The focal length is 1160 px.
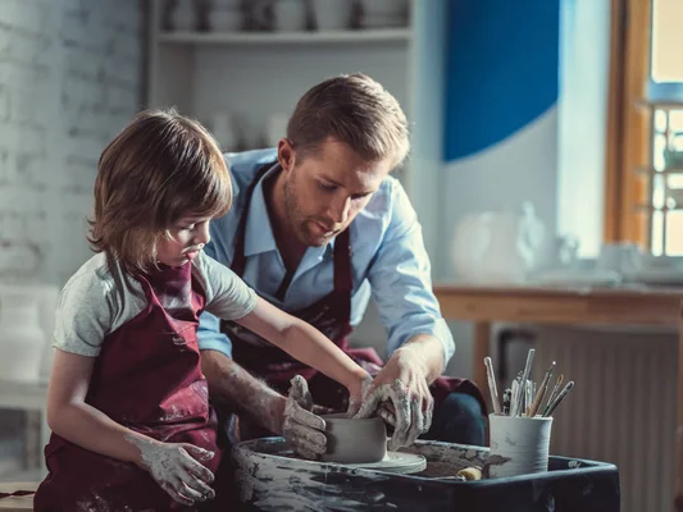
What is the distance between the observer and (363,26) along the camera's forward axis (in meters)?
3.81

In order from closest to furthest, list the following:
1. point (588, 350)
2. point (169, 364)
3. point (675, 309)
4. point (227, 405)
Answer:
point (169, 364) → point (227, 405) → point (675, 309) → point (588, 350)

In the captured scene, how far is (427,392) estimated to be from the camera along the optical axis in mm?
1874

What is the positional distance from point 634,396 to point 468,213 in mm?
805

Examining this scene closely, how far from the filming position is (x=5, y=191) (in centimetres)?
336

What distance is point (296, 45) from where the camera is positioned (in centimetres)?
401

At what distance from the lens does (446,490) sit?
1.44 metres

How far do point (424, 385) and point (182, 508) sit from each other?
1.53ft

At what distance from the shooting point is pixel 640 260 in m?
3.37

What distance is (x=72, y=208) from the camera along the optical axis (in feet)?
12.0

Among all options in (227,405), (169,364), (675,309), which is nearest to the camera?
(169,364)

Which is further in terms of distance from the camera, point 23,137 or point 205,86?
point 205,86

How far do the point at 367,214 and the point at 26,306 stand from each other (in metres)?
1.34

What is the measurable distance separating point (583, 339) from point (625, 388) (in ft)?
0.65

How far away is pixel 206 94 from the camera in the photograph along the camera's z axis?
4137 millimetres

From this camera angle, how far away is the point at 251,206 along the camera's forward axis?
2.17 meters

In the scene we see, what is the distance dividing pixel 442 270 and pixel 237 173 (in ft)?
5.96

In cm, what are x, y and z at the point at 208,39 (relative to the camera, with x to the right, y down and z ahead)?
(-45, -74, 393)

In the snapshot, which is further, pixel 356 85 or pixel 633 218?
pixel 633 218

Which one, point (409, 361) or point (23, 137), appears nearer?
point (409, 361)

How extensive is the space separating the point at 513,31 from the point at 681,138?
64 cm

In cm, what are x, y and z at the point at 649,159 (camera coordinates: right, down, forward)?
(96, -30, 364)

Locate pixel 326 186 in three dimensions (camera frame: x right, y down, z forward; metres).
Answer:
(-0.03, -0.12, 1.99)
